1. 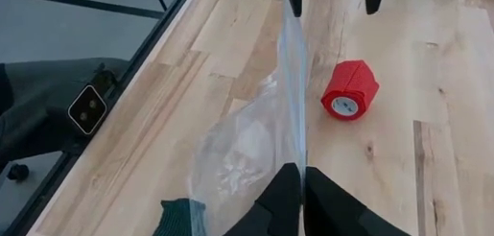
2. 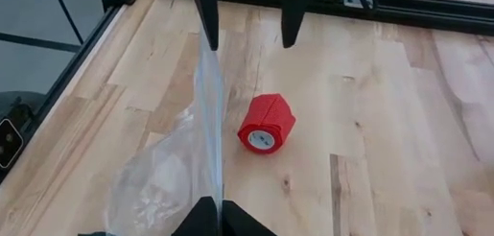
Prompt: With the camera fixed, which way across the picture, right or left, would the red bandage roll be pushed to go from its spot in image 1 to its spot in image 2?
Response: Left

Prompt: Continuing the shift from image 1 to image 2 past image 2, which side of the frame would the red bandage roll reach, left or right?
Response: Left

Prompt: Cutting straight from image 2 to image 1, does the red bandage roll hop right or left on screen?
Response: Right

